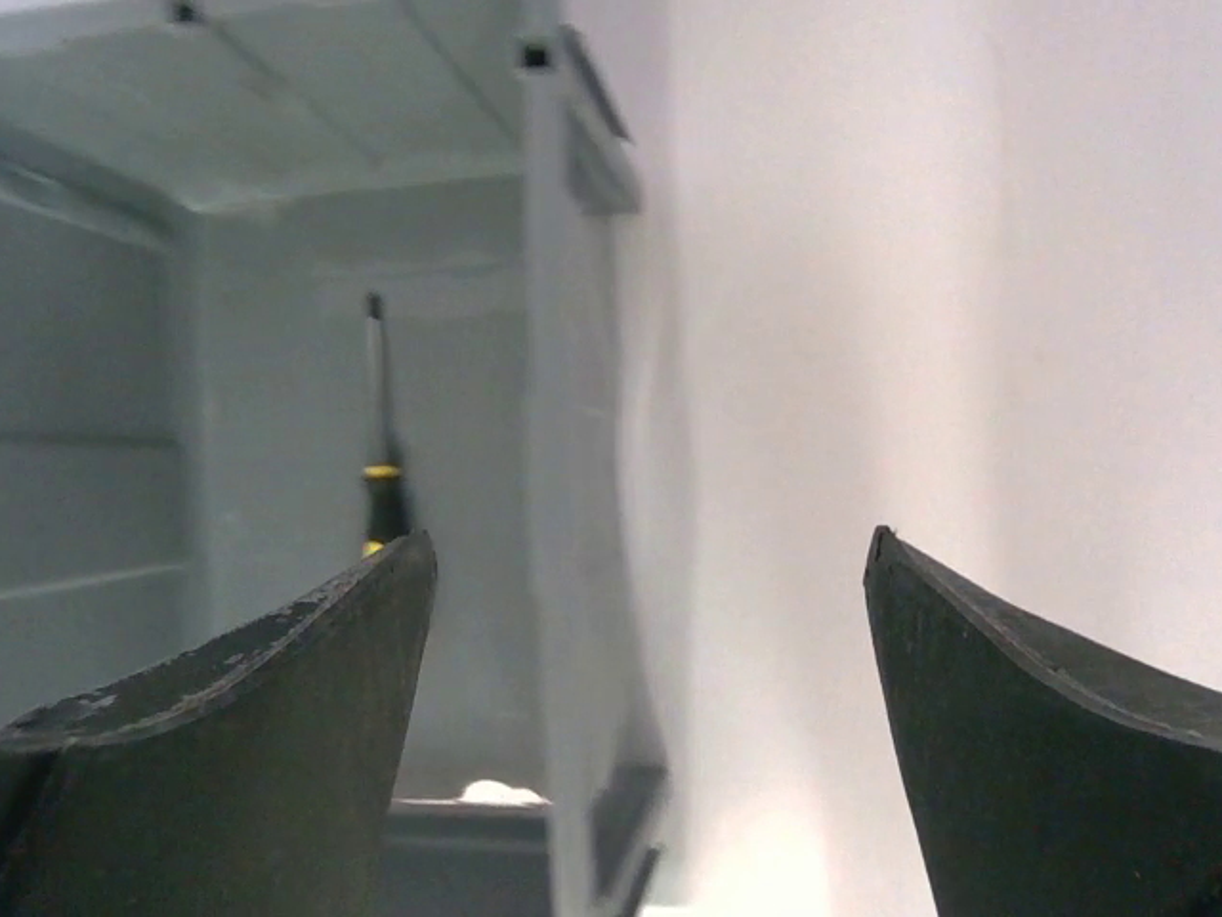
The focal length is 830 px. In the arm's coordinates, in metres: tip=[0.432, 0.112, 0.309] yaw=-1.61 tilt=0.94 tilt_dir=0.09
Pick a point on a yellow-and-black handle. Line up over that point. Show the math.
Yellow-and-black handle: at (379, 476)
Spot straight below the gripper: (748, 509)
Offset right in the picture: about -0.203 m
Offset up in the picture: about 0.018 m
Picture right, in the arm's axes = (cos(yaw), sin(yaw)) = (cos(-1.61), sin(-1.61)) = (-0.039, -0.999)
Picture up, in the arm's axes = (-sin(yaw), cos(yaw)) = (0.999, -0.039)
Move = offset right * picture right + offset up * picture up = -0.203 * (-0.039, -0.999) + 0.018 * (0.999, -0.039) = (0.026, 0.202) m
Goal = tip + move = (0.432, 0.112) + (0.026, 0.202) = (0.458, 0.314) m
Distance to move = sqrt(0.026^2 + 0.202^2) = 0.204 m
Lined up before the move (within 0.02 m)? 0.204 >= 0.02, so no
